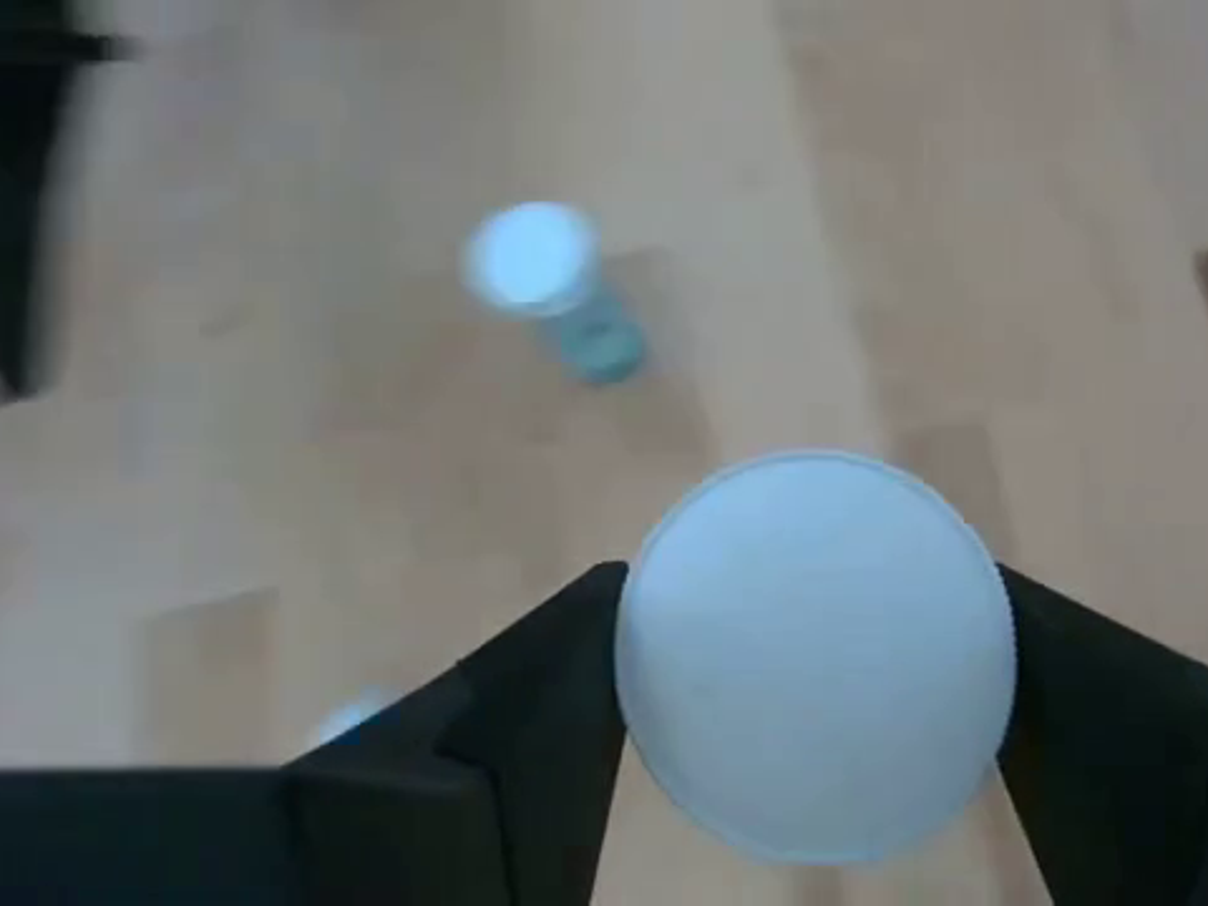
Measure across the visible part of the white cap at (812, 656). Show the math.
Physical size ≈ 4.4 cm
Opposite edges: (617, 656), (1012, 656)
Size in the image = 1012 − 617 = 395 px
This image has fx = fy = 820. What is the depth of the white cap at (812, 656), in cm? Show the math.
Distance from the camera = focal length × physical size / size in the image = 820 × 4.4 / 395 = 9.1 cm
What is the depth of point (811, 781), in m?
0.086
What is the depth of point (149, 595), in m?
0.249
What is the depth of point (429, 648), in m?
0.230
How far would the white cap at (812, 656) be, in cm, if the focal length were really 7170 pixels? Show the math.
Distance from the camera = focal length × physical size / size in the image = 7170 × 4.4 / 395 = 79.9 cm
